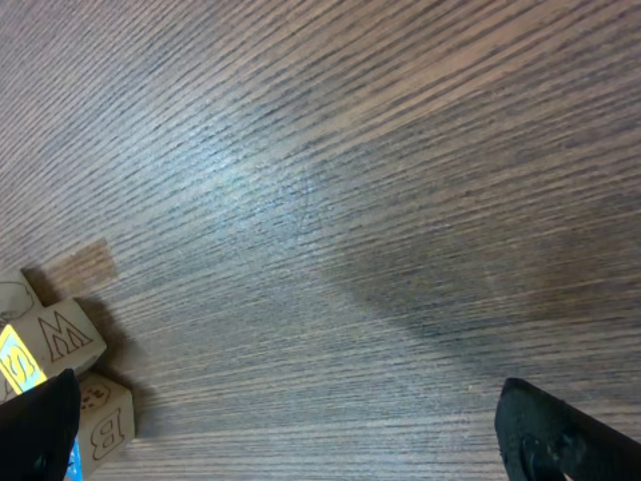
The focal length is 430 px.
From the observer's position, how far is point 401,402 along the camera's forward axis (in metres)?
0.14

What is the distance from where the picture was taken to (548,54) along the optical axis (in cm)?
9.9

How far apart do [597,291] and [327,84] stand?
0.279 feet

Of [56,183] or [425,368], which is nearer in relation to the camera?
[425,368]

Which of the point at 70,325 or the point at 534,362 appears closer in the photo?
the point at 534,362

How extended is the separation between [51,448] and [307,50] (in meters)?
0.11

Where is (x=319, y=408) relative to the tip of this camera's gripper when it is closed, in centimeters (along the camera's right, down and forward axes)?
(0.7, 2.3, 5.6)

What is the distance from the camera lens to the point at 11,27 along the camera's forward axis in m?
0.16

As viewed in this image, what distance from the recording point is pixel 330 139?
123mm

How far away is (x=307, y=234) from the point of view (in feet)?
0.44

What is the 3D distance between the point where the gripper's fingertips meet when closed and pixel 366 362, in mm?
48

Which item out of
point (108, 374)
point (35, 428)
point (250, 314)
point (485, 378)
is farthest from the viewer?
point (108, 374)

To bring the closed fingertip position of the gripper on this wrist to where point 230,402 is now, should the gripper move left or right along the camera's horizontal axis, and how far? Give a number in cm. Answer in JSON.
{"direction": "left", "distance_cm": 2.8}

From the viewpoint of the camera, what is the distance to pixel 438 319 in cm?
12.5

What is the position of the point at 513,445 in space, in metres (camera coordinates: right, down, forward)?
(0.040, 0.042, 0.092)

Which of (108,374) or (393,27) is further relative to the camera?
(108,374)

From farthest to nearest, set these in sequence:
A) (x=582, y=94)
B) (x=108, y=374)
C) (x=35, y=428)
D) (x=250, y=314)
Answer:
(x=108, y=374) → (x=250, y=314) → (x=582, y=94) → (x=35, y=428)

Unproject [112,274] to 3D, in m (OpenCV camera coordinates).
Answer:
(-0.088, 0.014, 0.176)

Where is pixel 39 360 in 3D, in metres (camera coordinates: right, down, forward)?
(-0.112, 0.048, 0.163)

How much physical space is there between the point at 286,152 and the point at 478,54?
57mm

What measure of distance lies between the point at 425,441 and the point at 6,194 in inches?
8.22

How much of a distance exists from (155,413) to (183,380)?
0.03 meters

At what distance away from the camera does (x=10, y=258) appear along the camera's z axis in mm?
207

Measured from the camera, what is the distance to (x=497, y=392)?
0.405 feet

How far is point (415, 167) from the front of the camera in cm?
11.6

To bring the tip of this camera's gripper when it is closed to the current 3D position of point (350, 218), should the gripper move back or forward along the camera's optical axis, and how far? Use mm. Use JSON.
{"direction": "forward", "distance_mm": 32}

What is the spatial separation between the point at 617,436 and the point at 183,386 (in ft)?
0.49
